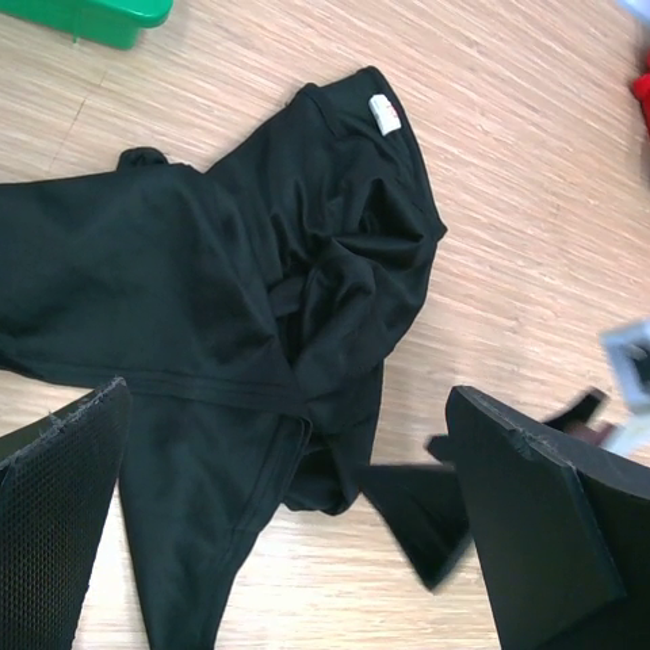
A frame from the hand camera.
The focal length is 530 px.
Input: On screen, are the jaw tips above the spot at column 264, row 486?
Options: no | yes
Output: yes
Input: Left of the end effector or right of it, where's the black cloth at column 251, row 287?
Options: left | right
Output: left
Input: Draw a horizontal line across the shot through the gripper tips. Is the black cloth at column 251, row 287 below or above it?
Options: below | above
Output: above
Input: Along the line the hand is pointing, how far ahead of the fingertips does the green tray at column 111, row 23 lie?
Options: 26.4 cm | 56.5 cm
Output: 26.4 cm
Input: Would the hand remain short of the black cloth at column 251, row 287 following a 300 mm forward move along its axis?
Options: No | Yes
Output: No
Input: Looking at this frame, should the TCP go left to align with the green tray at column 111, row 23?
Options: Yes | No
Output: Yes
